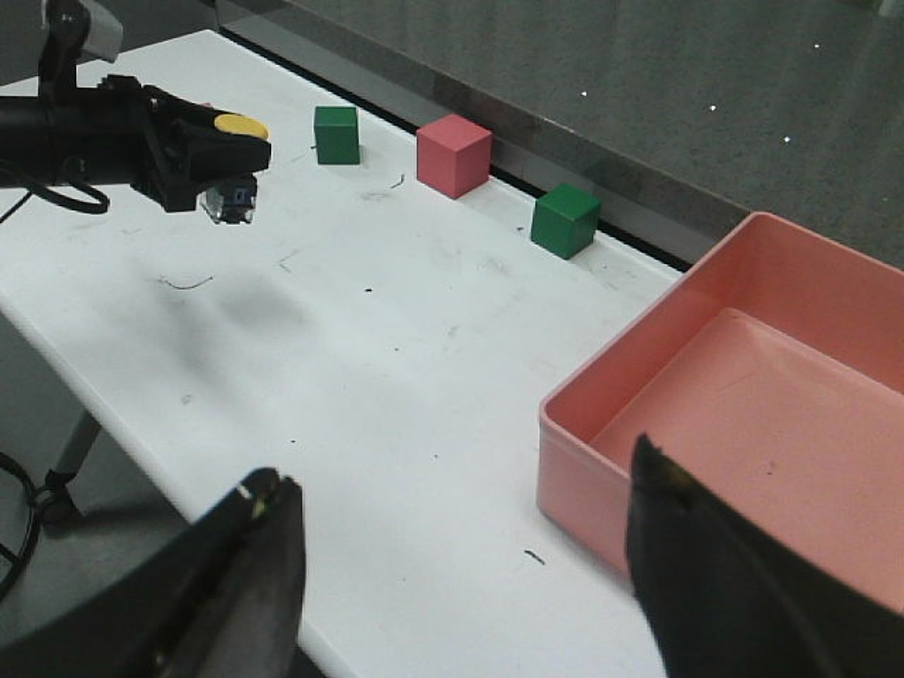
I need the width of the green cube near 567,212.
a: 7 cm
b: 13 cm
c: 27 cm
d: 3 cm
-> a
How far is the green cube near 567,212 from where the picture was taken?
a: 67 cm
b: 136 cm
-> a
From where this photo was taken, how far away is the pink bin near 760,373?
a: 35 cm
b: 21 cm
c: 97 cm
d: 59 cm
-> d
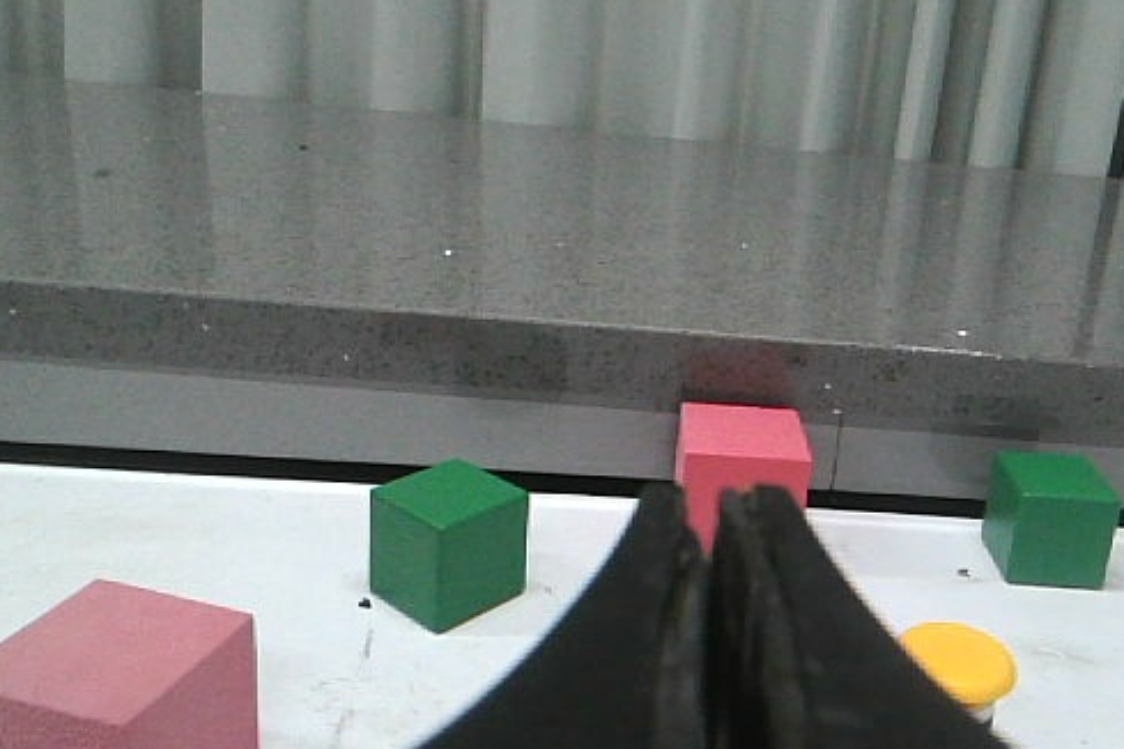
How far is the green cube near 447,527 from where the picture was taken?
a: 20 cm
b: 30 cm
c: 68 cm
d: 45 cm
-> d
